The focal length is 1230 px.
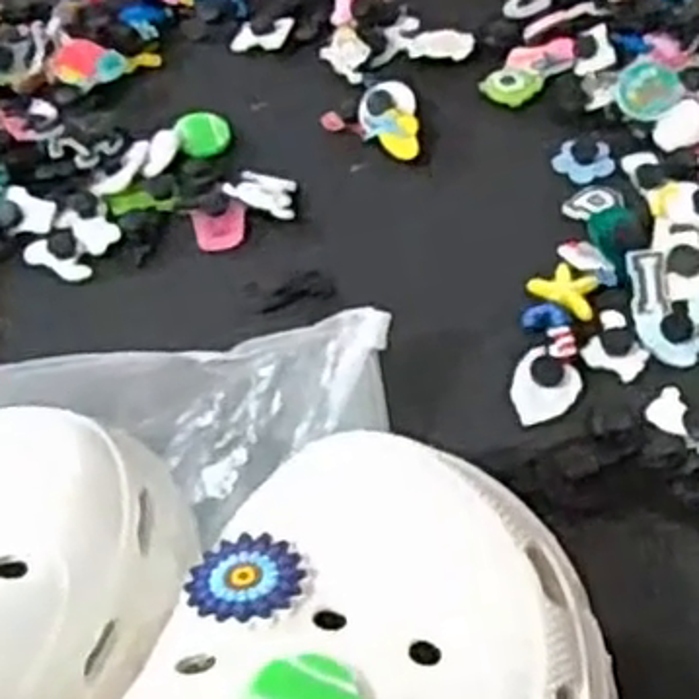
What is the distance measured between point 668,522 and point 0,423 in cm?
20.2

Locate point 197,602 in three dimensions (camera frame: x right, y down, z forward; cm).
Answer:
(-3.4, 5.7, 28.2)

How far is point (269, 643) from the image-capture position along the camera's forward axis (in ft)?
0.897

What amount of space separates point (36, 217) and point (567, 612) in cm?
29.1

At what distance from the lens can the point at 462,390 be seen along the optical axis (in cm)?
43.4

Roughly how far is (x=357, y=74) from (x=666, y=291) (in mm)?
183

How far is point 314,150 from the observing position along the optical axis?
516 mm

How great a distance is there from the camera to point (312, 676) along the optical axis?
0.264m

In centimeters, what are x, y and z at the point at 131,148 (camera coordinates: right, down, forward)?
(-9.0, -8.3, 51.5)

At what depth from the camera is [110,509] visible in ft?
1.067

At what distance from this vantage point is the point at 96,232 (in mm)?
490

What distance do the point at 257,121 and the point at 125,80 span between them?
68 mm

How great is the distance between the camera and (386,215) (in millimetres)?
489

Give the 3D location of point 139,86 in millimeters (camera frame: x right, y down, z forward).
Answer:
(-93, -117, 550)

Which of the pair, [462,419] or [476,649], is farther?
[462,419]

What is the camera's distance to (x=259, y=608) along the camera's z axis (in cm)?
28.0

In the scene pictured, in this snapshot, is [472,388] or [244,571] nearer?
[244,571]

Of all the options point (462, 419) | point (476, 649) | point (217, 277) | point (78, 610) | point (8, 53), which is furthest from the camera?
point (8, 53)

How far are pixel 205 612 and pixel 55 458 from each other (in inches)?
2.74

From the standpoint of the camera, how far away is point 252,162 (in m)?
0.512

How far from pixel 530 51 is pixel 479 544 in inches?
11.72

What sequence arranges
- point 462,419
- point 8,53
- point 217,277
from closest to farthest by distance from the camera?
point 462,419, point 217,277, point 8,53

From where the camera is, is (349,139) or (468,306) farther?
(349,139)
